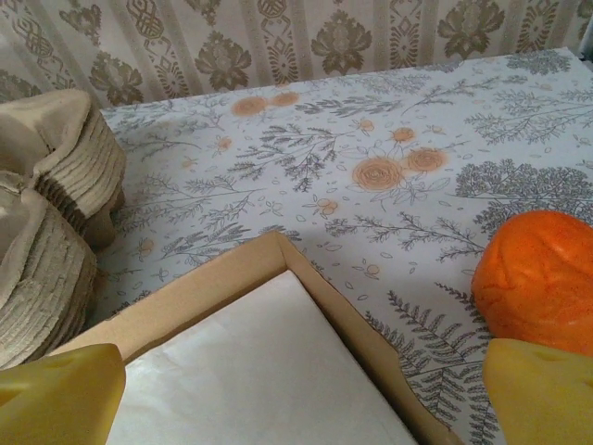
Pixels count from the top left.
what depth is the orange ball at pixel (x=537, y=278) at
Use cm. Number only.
16
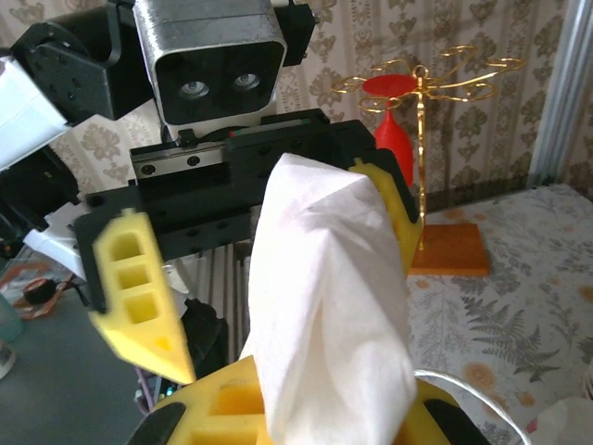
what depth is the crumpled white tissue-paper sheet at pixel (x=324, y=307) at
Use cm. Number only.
6
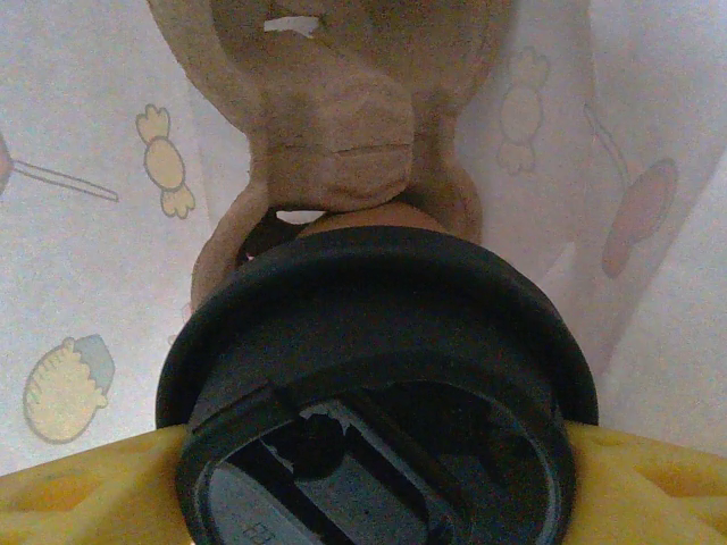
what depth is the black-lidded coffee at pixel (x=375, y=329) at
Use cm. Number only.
7
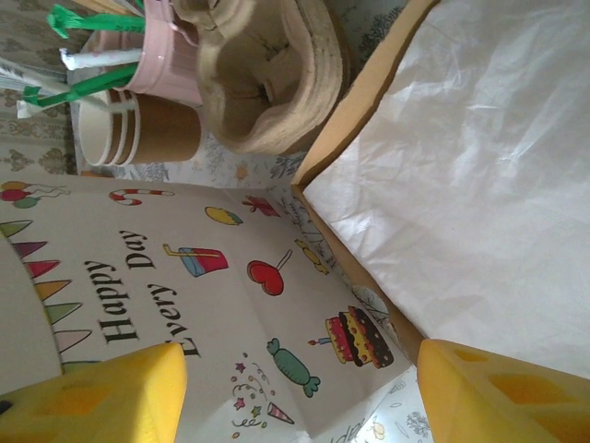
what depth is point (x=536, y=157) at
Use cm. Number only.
18
